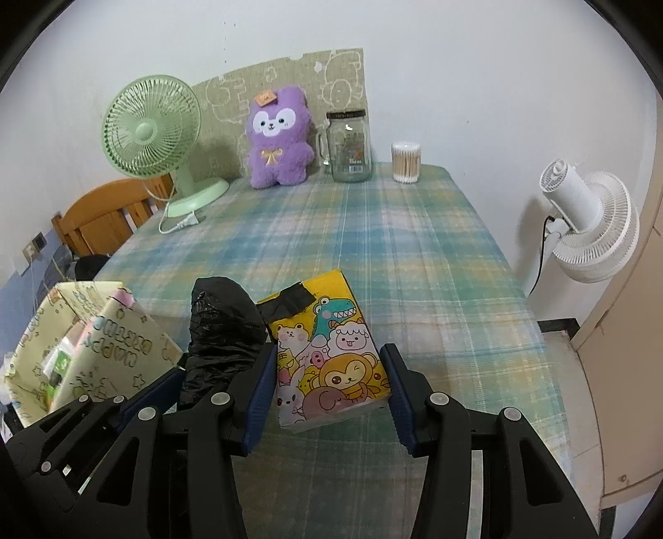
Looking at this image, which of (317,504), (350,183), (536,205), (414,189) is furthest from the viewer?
(536,205)

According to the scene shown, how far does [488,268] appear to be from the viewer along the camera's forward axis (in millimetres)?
252

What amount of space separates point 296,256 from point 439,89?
0.477 m

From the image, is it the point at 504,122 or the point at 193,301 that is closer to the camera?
the point at 193,301

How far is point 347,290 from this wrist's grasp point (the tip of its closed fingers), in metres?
0.035

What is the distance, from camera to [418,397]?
78 millimetres

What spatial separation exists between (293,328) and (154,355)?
148 mm

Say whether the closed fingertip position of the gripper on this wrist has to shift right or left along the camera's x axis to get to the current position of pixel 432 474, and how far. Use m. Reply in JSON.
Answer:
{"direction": "right", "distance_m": 0.025}

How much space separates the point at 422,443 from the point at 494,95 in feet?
2.146

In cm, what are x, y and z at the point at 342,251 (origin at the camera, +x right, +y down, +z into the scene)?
(1.5, -4.1, 30.4)

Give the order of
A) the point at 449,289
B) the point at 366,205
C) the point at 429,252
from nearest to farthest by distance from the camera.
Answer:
1. the point at 449,289
2. the point at 429,252
3. the point at 366,205

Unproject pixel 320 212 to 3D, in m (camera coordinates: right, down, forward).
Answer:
(-0.014, -0.113, 0.386)

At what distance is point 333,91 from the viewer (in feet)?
1.408

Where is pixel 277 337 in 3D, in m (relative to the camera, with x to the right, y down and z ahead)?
(-0.026, 0.026, 0.122)

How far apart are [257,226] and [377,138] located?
1.114 ft

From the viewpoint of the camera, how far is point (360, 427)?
0.158 metres

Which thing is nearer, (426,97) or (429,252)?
(429,252)

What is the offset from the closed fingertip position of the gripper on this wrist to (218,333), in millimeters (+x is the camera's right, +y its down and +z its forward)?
(-65, -9, 6)

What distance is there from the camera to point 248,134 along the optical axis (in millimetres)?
455

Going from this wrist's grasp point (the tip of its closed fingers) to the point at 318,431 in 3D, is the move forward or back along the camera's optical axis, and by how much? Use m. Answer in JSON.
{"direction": "forward", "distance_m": 0.030}

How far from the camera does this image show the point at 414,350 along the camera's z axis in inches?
7.74

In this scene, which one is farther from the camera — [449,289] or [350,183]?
[350,183]

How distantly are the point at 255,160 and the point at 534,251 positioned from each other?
833 mm

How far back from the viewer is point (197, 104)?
33.9 centimetres

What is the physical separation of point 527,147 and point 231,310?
70.9 centimetres

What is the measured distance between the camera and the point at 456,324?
20.7 centimetres

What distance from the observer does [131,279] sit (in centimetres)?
33.1
